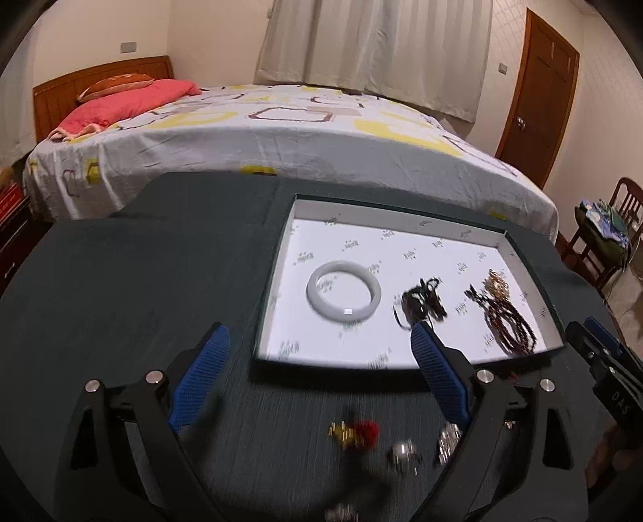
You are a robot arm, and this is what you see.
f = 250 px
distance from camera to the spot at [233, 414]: 141 mm
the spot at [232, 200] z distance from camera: 366 mm
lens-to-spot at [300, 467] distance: 119 mm
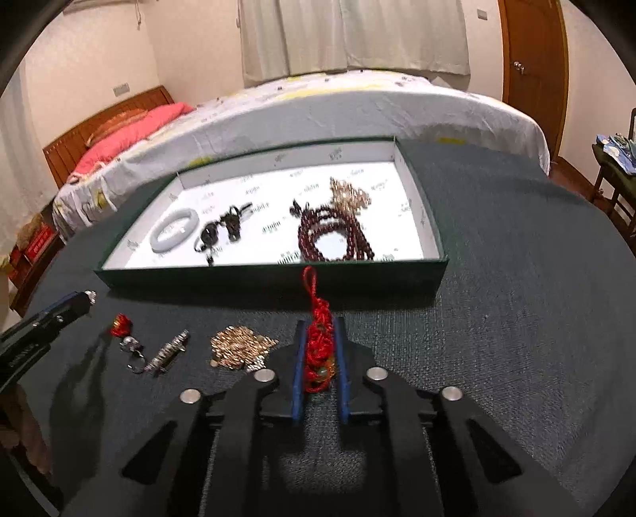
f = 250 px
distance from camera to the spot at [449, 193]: 218 mm
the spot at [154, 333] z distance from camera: 159 mm
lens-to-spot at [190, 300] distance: 176 mm
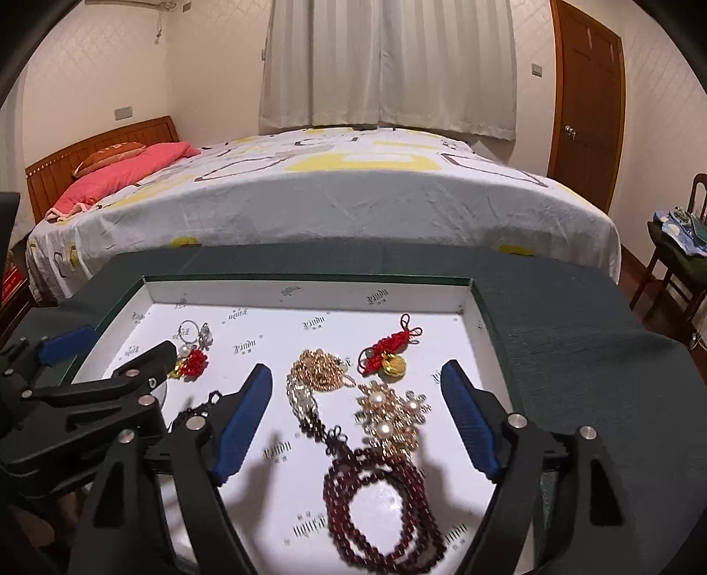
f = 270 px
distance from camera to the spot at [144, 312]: 227 mm
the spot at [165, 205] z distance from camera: 409 mm
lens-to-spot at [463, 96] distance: 1218 mm
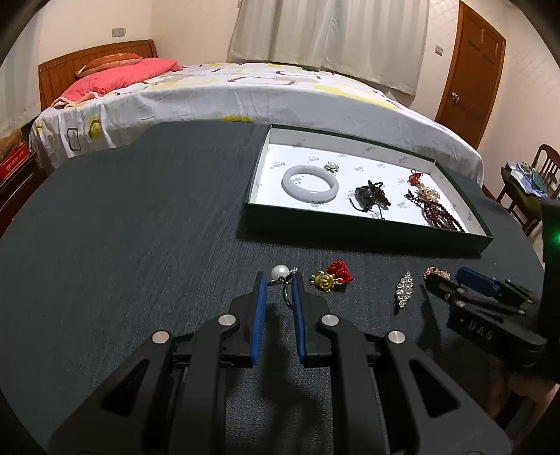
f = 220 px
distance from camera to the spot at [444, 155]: 490 mm
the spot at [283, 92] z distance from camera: 468 mm
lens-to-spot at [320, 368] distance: 120 mm
